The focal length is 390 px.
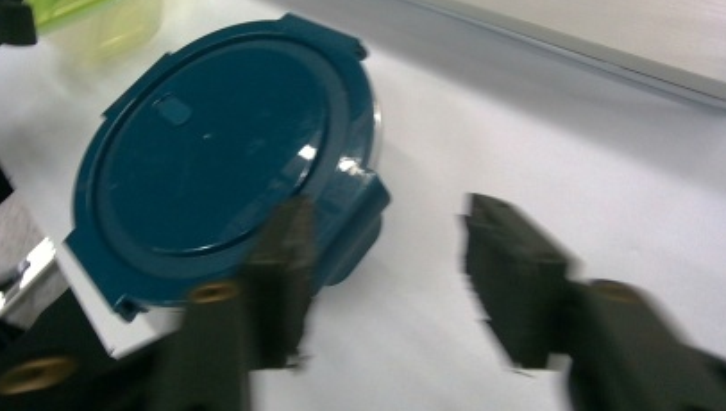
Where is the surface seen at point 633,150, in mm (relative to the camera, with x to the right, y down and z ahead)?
(133, -27, 191)

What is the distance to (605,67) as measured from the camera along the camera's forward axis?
211mm

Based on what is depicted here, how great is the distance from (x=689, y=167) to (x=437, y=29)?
16.3 centimetres

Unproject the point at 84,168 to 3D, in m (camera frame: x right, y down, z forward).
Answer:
(-0.132, -0.017, 0.182)

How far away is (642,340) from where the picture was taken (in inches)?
2.25

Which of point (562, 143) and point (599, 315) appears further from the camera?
point (562, 143)

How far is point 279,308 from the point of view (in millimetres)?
73

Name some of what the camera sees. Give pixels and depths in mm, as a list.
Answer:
- yellow-green lidded box (93,11): 298 mm
- dark blue clip-on lid (220,168): 160 mm

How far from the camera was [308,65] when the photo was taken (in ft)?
0.572

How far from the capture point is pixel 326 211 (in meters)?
0.138

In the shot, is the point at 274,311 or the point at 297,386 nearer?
the point at 274,311

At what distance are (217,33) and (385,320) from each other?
17.1cm

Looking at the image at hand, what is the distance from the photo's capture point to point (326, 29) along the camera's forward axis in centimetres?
18.2

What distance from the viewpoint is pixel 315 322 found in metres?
0.196

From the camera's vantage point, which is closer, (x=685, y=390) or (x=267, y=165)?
(x=685, y=390)

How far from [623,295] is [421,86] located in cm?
19.7

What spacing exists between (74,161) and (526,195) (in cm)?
32.3

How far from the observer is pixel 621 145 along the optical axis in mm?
194
